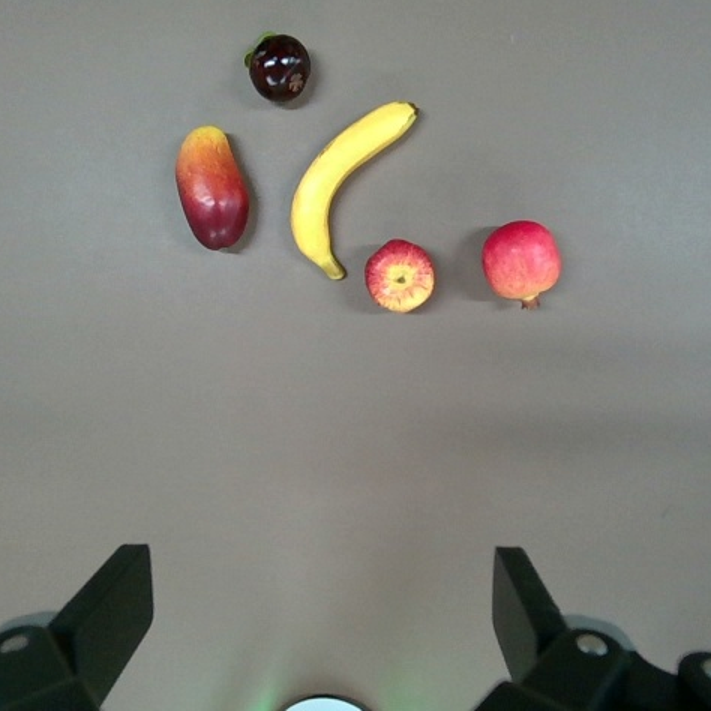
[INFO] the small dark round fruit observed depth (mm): 552
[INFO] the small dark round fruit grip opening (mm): 58
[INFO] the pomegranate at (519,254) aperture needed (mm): 76
